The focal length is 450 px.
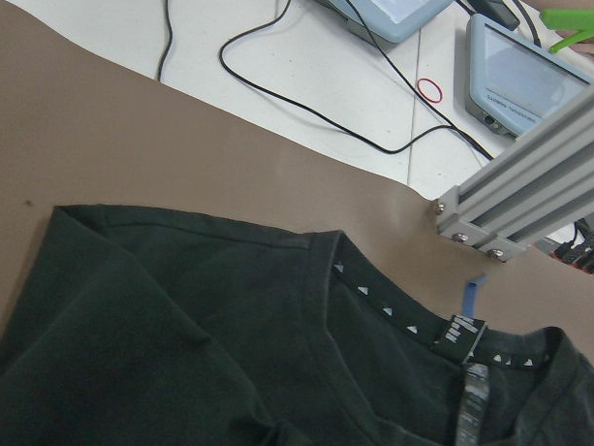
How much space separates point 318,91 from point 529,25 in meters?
0.523

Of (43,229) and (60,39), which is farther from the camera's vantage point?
(60,39)

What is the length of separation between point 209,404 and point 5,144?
0.175 meters

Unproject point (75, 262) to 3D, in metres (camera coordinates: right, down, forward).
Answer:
(-0.109, 0.019, 0.222)

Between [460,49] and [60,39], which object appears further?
[460,49]

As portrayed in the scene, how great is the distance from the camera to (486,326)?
0.293 m

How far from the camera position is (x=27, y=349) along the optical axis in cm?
19.8

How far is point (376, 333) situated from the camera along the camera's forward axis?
272mm

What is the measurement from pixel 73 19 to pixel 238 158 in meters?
0.270

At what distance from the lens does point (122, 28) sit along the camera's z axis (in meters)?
0.453

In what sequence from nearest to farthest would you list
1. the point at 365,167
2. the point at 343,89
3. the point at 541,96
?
1. the point at 365,167
2. the point at 343,89
3. the point at 541,96

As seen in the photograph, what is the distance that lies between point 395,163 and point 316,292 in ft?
0.967

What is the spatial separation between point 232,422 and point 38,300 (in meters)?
0.107

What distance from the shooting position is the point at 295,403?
0.232 m

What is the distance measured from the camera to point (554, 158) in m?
0.255

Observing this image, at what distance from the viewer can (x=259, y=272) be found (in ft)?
0.850

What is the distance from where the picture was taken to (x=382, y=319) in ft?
0.920

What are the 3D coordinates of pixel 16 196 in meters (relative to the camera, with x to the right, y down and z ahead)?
(-0.144, -0.014, 0.232)

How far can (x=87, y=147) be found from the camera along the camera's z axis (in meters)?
0.260

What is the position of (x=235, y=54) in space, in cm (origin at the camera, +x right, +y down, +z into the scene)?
(-6.7, -18.5, 49.9)

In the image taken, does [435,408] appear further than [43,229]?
Yes

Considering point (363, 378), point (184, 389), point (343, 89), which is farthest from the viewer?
point (343, 89)

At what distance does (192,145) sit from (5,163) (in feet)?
0.336
